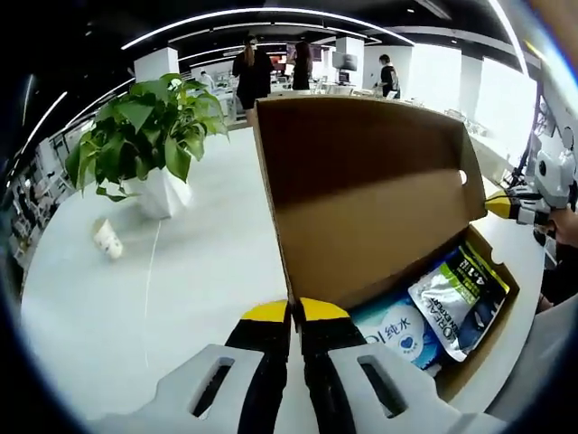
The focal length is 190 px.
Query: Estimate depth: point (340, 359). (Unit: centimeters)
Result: 5.2 centimeters.
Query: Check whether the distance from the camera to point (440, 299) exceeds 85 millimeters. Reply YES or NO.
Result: YES.
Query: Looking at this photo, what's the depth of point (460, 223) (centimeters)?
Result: 20.7 centimeters.
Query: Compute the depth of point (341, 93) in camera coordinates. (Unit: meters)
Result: 2.116 meters.
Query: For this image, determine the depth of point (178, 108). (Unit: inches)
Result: 10.8 inches.
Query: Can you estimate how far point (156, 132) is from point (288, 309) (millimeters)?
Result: 335 millimeters.
